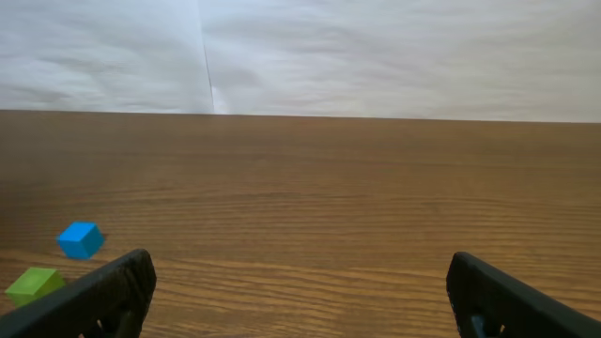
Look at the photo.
[request] What forward advance puts the fingertips level with the small blue plastic cube at pixel (x=80, y=239), in cm? Return JSON.
[reply] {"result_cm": 16.4}
[request] What planar nudge makes the fingers point straight at the small green cube at pixel (x=40, y=281), in cm? Return JSON. Positive means right and up.
[reply] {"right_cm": -22.6, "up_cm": -13.5}
[request] So is the small blue plastic cube at pixel (x=80, y=239) left of the fingers, or right of them? Return JSON.
[reply] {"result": "left"}
[request] How much distance separates the camera from the small green cube at pixel (x=40, y=281), in cm? Return JSON.
[reply] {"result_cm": 26.4}
